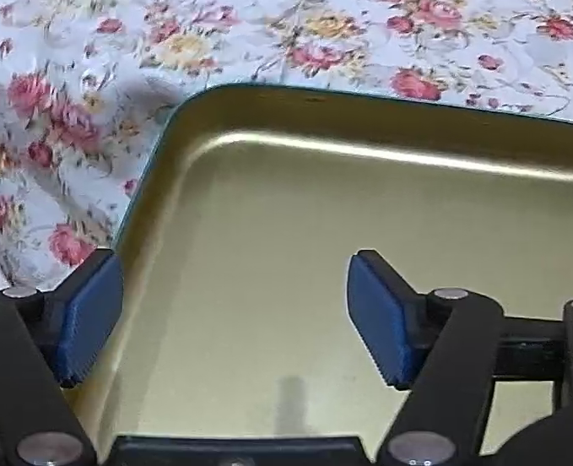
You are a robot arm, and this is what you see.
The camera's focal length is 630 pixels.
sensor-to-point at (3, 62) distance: 32 cm.
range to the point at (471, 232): 29 cm.
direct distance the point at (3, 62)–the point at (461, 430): 33 cm.
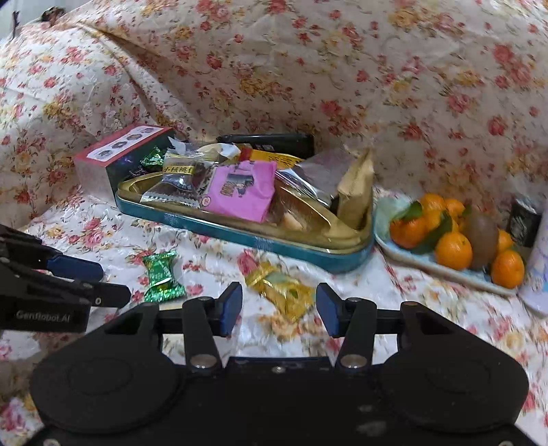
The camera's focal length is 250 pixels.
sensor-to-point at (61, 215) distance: 25 cm.
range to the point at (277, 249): 21 cm.
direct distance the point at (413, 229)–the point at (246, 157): 20 cm.
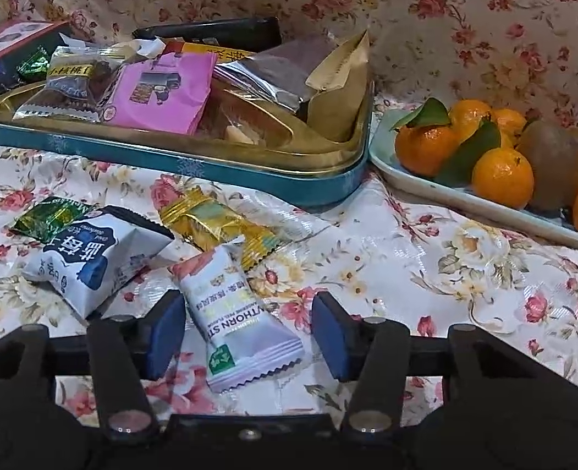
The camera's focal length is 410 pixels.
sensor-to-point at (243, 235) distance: 19 cm.
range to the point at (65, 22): 33 cm.
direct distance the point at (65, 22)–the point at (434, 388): 43 cm.
